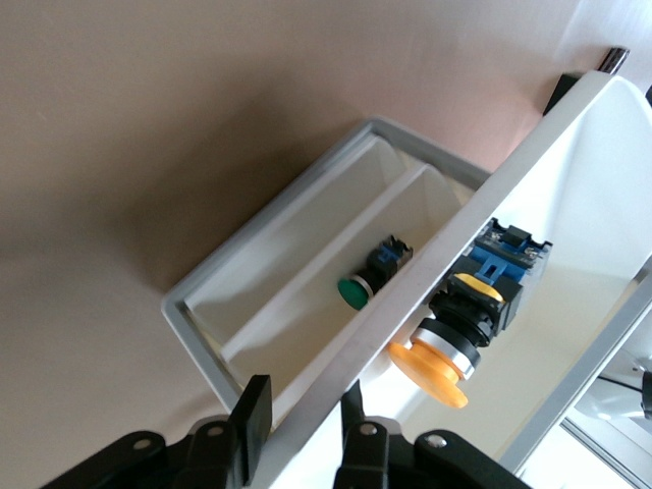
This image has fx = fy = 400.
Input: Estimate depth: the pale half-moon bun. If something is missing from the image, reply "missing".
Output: missing
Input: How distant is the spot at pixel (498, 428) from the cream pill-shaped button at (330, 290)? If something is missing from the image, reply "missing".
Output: missing
